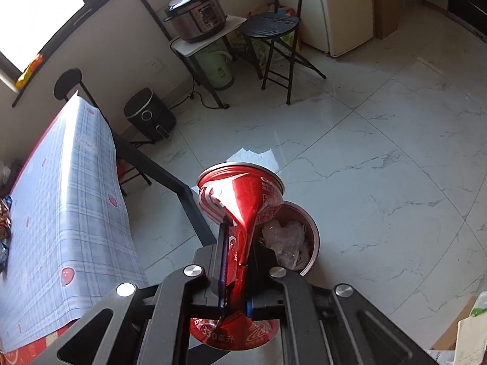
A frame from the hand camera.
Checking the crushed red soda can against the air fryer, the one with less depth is the crushed red soda can.
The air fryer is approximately 23cm in width.
